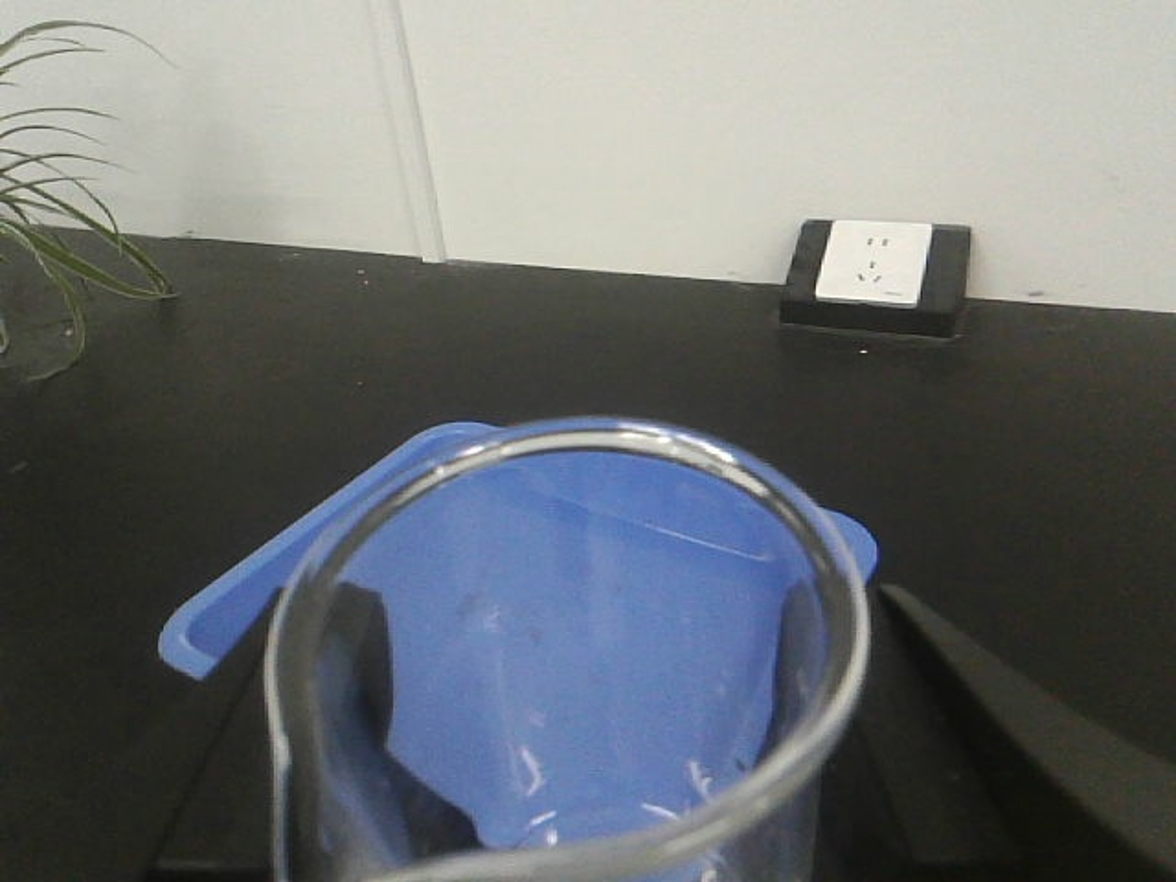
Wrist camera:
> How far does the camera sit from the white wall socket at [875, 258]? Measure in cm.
About 80.6cm.
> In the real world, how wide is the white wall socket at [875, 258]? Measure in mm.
Approximately 85mm.
